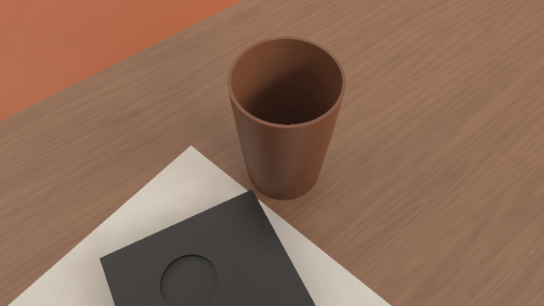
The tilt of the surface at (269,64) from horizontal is 87°.
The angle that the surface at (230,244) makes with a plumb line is 90°.
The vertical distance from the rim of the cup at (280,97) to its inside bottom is 11.4 centimeters.
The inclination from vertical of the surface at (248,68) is 3°.
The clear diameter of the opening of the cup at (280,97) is 7.5 centimeters.
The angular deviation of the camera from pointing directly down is 32°.
